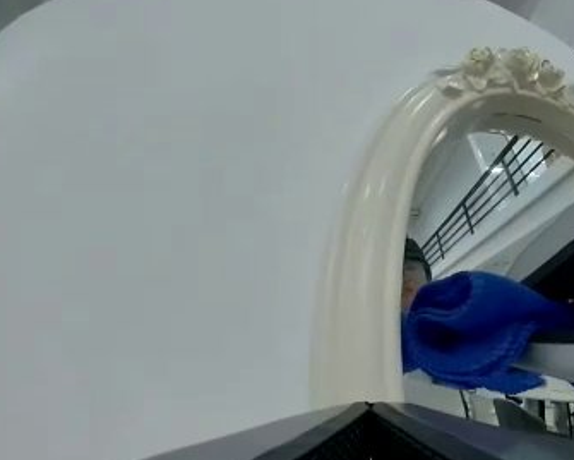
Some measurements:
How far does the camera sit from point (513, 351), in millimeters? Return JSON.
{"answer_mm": 74}
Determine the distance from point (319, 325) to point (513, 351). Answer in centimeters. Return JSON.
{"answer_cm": 10}
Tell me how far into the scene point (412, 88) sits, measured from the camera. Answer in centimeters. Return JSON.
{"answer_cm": 21}
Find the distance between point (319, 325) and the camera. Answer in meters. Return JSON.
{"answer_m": 0.13}
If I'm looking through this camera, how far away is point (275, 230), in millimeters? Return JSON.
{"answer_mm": 161}
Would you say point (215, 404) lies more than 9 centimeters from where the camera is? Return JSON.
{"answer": true}
